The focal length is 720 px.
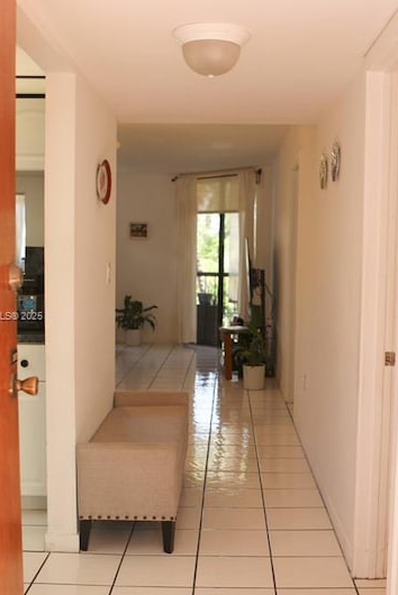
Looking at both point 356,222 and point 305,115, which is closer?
point 356,222

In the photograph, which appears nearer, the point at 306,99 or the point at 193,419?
the point at 306,99

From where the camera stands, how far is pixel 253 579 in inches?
118

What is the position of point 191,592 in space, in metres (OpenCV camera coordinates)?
(-0.03, 1.19, 2.90)

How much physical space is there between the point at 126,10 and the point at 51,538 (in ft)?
7.52

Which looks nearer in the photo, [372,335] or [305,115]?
[372,335]

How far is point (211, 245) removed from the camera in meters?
9.92

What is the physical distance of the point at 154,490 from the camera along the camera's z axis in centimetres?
327

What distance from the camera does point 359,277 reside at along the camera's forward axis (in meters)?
3.03

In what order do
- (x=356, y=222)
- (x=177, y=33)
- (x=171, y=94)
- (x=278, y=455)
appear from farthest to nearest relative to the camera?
(x=278, y=455) → (x=171, y=94) → (x=356, y=222) → (x=177, y=33)

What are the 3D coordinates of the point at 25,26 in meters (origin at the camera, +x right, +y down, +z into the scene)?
(-0.57, -0.90, 2.48)

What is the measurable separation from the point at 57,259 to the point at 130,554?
4.51ft

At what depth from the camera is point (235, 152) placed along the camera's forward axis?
8.05m

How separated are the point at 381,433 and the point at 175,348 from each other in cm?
697

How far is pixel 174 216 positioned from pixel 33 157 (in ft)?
21.5

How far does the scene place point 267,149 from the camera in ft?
25.4

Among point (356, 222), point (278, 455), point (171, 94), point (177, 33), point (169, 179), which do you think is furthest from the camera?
point (169, 179)

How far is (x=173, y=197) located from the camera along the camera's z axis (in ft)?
33.8

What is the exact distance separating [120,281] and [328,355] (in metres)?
6.82

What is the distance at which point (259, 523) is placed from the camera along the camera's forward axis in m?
3.63

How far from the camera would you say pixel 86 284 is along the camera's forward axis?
3.53 m

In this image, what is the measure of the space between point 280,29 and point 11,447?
1.69 metres

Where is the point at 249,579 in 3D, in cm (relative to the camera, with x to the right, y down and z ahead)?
(21, 119, 300)
